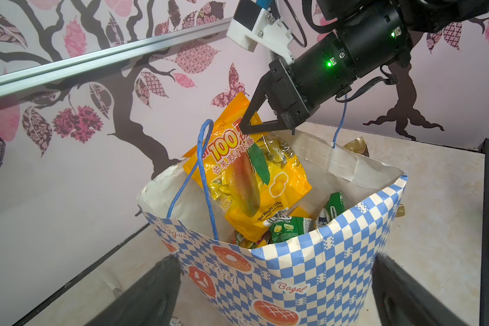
how should the end effector move to reach the blue-and-white checked paper bag near 289,290, relative to itself

Right: 1.4 cm, down: 8.6 cm and forward: 4.2 cm.

Which do the jaws come closer to, the yellow-orange packet near 250,200 or the green packet near 289,227?

The yellow-orange packet.

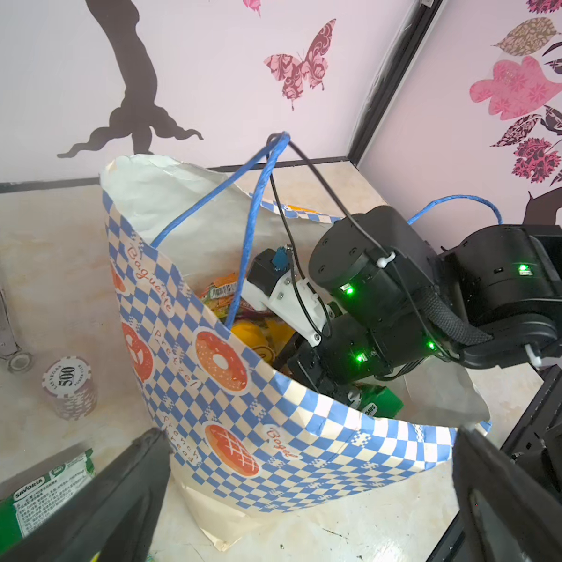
how should the end effector move to reach the green snack packet near 13,516, relative to itself

Left: 25.1 cm, down: 21.2 cm and forward: 9.4 cm.

